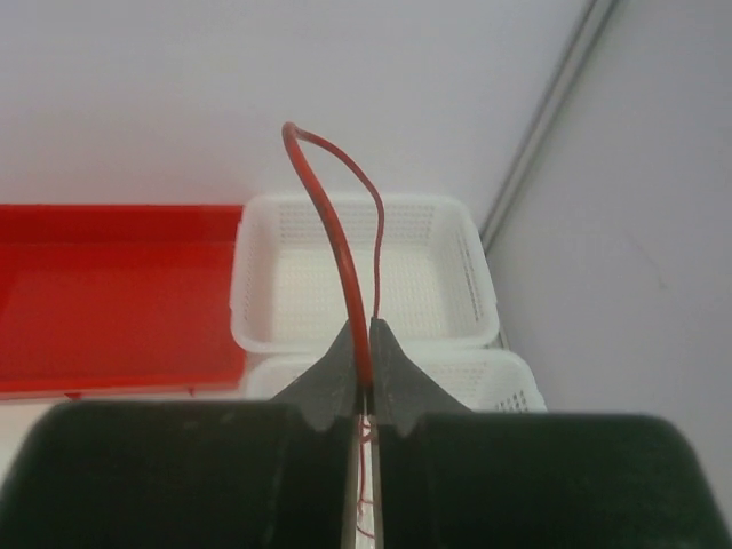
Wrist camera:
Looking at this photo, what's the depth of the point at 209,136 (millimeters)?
617
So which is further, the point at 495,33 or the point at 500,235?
point at 500,235
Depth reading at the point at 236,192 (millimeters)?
704
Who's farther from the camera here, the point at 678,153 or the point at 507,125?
point at 507,125
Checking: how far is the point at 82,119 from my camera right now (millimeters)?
574
